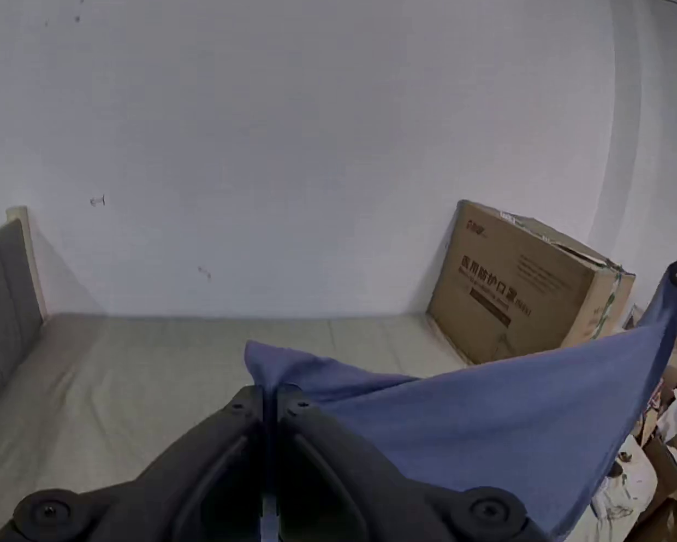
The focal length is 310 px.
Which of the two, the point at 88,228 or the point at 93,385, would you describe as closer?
the point at 93,385

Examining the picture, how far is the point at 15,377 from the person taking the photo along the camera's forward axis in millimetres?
468

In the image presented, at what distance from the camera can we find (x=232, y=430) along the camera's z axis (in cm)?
7.6

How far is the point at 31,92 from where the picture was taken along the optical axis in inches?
18.01

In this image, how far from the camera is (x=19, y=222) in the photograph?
557mm

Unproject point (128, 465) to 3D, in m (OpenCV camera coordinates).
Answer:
(-0.396, 0.406, 0.444)

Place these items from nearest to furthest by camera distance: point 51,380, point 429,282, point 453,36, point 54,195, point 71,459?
point 71,459 → point 51,380 → point 54,195 → point 453,36 → point 429,282

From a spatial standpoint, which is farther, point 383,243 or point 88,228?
point 383,243

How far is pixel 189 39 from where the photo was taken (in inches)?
23.47

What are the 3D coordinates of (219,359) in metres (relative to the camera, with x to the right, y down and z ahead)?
(-0.329, 0.255, 0.810)

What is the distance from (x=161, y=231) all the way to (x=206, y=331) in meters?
0.34

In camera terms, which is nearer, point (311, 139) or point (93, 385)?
point (93, 385)

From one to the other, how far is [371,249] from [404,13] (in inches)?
31.83

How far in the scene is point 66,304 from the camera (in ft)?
2.49

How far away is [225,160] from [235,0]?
1.540 feet

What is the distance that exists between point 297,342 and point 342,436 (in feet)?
3.01

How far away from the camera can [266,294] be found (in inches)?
40.08

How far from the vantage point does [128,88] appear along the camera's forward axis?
1.940 ft

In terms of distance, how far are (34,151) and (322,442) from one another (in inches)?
40.81

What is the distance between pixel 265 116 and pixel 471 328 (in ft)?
3.28

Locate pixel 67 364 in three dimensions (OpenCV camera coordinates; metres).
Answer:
(-0.720, 0.271, 0.594)

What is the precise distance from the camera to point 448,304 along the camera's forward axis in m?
1.23

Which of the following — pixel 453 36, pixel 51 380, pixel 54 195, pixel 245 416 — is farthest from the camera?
pixel 453 36
